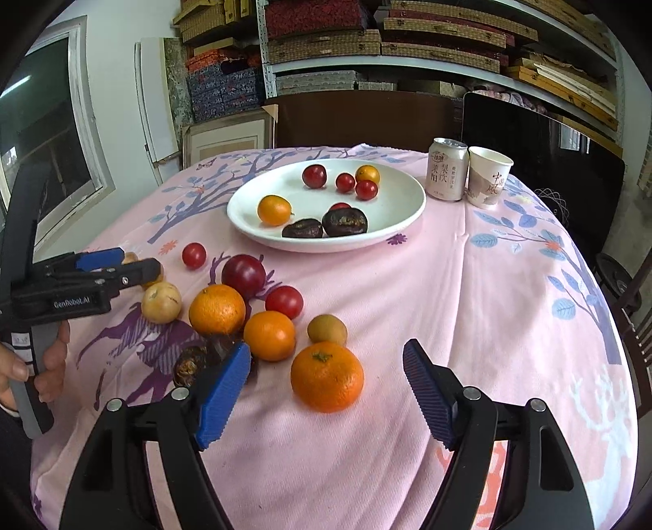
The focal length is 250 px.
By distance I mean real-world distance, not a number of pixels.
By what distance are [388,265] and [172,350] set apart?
0.22 m

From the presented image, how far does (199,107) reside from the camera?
1.15 metres

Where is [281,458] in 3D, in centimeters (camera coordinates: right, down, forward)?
(-2.8, 11.1, 12.3)

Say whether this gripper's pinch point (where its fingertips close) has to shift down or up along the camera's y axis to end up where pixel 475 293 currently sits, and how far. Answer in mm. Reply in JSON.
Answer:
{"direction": "up", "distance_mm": 22}

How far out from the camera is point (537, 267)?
210 mm

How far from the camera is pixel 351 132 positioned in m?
1.00

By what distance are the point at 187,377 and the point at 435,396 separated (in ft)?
0.51

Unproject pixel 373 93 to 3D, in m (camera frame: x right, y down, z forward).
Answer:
(0.201, -0.798, 0.862)

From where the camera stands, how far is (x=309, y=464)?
4.74 inches

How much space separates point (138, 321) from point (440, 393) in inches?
10.87

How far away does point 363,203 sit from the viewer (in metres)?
0.33

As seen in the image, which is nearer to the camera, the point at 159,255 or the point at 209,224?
the point at 159,255

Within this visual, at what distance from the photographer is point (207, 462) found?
118 millimetres

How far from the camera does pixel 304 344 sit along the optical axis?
185mm

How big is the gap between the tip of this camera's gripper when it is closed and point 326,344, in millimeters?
19

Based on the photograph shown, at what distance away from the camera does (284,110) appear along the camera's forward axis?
3.321 feet

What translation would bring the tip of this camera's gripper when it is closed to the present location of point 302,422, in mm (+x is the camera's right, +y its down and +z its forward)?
(-17, 56, 13)

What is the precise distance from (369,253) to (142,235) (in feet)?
1.22

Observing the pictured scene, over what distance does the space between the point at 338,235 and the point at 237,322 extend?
4.84 inches

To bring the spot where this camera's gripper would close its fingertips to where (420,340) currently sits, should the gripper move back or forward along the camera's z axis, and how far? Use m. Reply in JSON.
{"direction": "forward", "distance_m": 0.050}

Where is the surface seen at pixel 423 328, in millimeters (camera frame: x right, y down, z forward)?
(76, 40, 187)

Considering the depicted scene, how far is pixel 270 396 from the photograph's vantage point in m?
0.16

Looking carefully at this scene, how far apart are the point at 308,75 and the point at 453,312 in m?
1.24

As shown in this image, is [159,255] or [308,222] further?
[159,255]

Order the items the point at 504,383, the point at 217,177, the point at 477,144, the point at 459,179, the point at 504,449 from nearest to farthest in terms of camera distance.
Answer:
the point at 504,449
the point at 504,383
the point at 459,179
the point at 217,177
the point at 477,144

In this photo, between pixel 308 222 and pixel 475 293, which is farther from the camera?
pixel 308 222

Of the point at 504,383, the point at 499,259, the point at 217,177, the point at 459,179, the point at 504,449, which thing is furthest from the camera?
the point at 217,177
